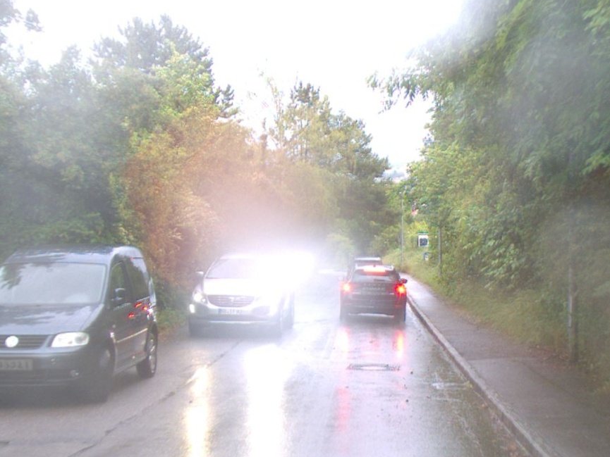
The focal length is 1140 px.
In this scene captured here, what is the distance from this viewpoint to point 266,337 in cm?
2342

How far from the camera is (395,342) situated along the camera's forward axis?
23.6m

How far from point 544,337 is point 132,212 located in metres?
7.54

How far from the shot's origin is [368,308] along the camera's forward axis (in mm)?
28862

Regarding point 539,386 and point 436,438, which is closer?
point 436,438

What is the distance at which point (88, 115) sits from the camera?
18.7 m

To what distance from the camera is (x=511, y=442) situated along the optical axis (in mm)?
10157

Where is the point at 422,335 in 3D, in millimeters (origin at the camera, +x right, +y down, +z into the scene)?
(2713, 2362, 26131)

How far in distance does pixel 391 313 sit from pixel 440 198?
578cm

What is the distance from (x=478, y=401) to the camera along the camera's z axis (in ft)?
44.0

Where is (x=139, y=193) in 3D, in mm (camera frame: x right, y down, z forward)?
(-3039, -600, 21473)

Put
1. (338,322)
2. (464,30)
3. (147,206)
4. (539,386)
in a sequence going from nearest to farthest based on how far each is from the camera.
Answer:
(464,30) → (539,386) → (147,206) → (338,322)

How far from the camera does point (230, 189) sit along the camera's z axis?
31.4 meters

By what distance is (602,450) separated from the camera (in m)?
8.82

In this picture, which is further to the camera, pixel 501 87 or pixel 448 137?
pixel 448 137

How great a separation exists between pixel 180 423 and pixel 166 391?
277 cm

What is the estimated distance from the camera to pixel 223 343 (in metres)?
22.0

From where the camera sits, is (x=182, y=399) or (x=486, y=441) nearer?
(x=486, y=441)

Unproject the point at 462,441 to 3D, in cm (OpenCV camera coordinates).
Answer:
(142, 184, 1012)

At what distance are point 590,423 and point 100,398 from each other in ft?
19.6

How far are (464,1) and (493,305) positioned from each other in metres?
15.9

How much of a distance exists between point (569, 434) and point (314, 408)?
3700mm

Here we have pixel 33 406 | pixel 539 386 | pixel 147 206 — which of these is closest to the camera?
pixel 33 406
